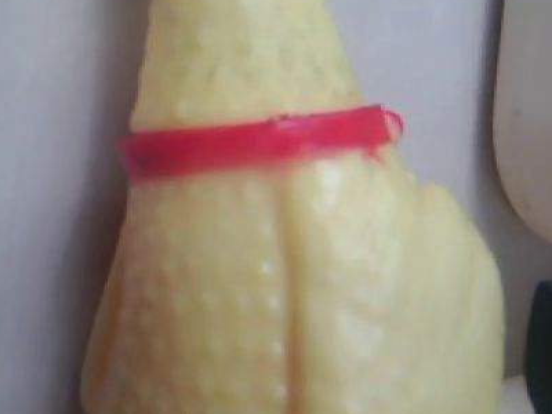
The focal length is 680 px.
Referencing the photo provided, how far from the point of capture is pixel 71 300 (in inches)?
5.42

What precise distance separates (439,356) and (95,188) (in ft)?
0.250

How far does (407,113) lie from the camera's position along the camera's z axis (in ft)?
0.637

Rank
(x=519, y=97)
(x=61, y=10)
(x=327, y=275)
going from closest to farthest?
(x=327, y=275) < (x=61, y=10) < (x=519, y=97)

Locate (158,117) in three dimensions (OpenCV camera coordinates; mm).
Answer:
(-18, -13, 101)

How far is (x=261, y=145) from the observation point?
9.4 cm

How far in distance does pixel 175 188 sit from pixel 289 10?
0.103 ft

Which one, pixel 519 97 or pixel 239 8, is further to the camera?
pixel 519 97

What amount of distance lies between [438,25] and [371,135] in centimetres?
11.2

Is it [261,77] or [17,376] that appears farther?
[17,376]

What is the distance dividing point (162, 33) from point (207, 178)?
26 millimetres

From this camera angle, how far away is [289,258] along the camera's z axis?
9.1cm

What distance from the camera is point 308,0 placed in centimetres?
10.2

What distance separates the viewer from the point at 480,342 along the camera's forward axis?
0.097m

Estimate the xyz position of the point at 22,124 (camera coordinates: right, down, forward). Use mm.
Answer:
(-47, -15, 125)

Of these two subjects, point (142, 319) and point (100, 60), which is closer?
point (142, 319)

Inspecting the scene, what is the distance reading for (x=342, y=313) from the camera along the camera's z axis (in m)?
0.089

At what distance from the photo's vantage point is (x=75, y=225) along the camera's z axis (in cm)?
13.5

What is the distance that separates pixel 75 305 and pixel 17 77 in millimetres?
47

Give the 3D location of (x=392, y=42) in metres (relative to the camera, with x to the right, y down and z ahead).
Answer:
(0.032, -0.045, 0.186)

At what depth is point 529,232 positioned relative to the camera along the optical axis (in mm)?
241

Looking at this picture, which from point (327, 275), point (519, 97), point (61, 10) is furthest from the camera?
point (519, 97)

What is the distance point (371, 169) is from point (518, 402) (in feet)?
0.477
